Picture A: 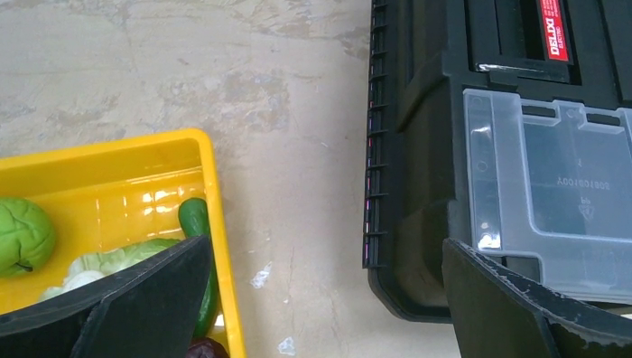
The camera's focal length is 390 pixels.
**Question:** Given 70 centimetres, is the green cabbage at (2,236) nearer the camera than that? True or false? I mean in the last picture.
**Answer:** True

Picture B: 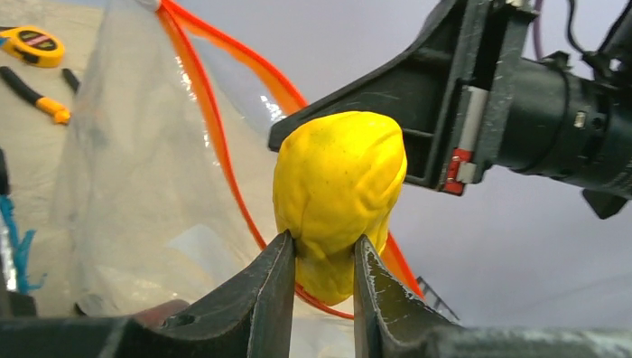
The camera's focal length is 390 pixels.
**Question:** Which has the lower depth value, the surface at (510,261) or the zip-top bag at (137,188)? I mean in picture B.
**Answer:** The zip-top bag at (137,188)

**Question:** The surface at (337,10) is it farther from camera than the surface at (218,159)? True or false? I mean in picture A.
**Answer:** True

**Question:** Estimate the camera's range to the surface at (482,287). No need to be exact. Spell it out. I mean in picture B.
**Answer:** Sixty-three centimetres

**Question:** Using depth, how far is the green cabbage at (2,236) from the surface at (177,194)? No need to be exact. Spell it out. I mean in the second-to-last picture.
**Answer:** Fourteen centimetres

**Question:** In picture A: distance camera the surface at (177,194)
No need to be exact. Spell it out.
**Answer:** Forty-one centimetres

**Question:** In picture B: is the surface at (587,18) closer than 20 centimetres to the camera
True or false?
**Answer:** False

